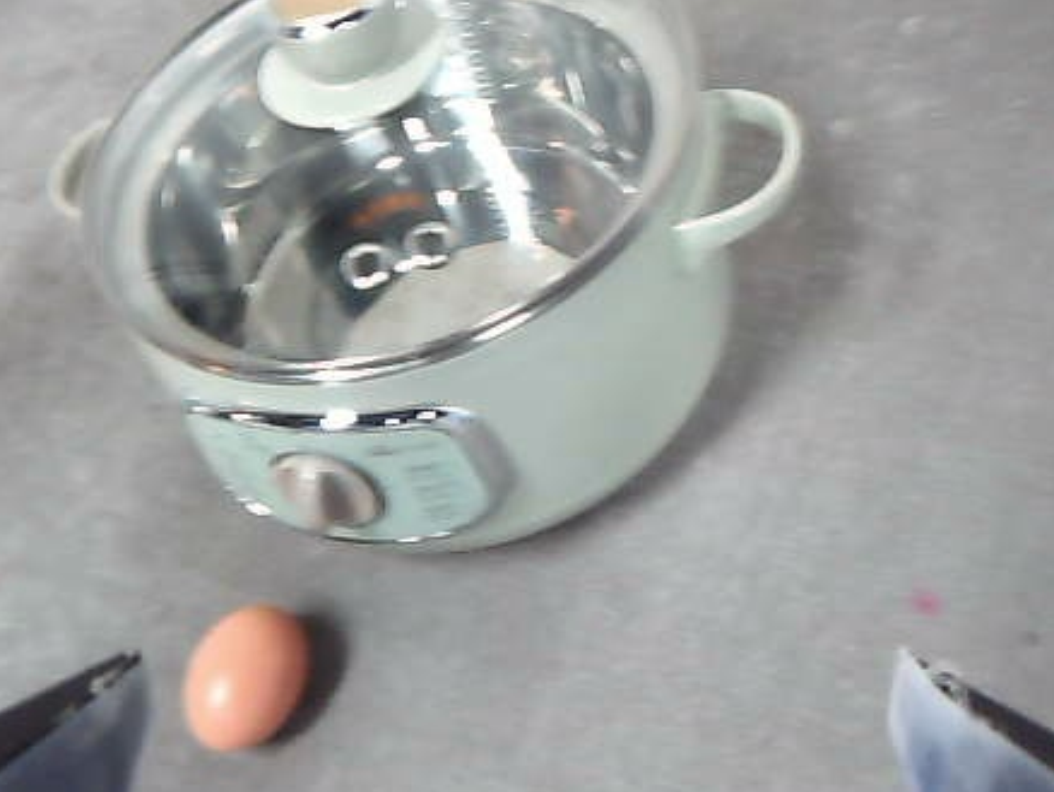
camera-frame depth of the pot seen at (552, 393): 37.1 cm
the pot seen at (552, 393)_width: 24.6 cm
